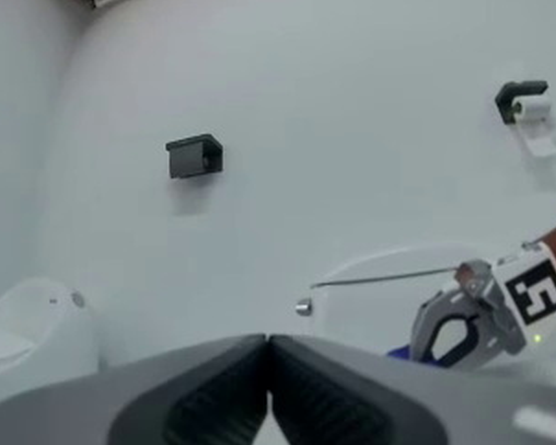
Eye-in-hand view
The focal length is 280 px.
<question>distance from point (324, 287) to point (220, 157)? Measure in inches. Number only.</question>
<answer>25.2</answer>
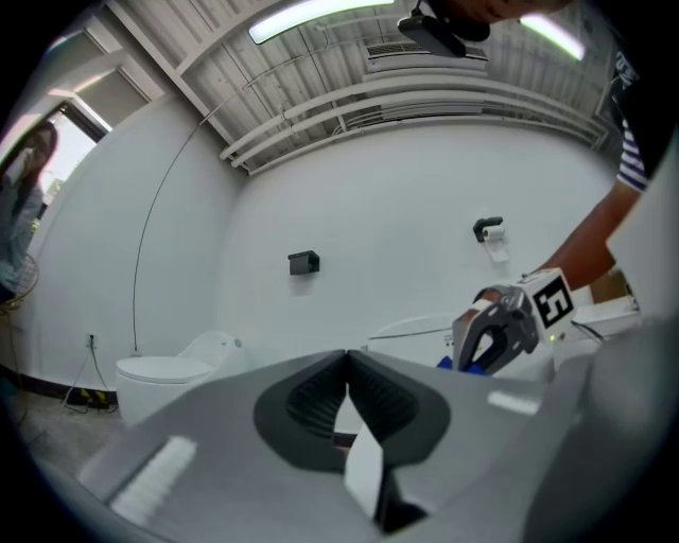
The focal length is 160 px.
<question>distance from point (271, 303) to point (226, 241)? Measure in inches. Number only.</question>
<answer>40.1</answer>
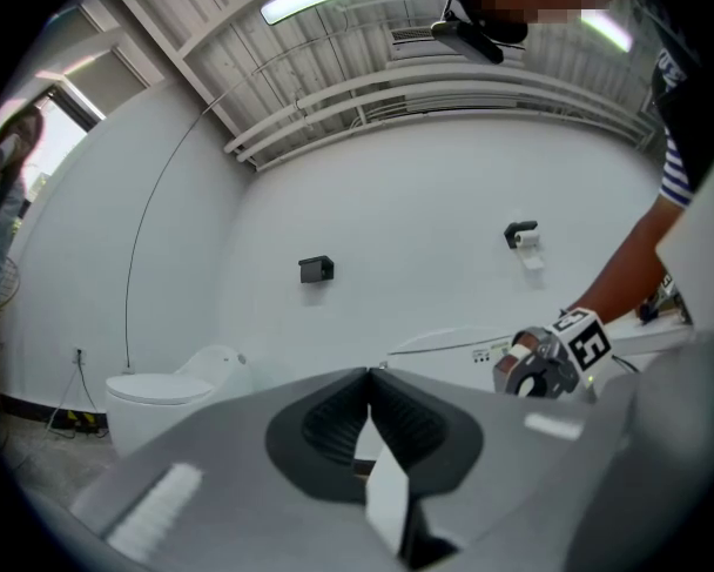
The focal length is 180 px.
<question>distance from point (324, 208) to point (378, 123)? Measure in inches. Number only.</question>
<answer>42.7</answer>
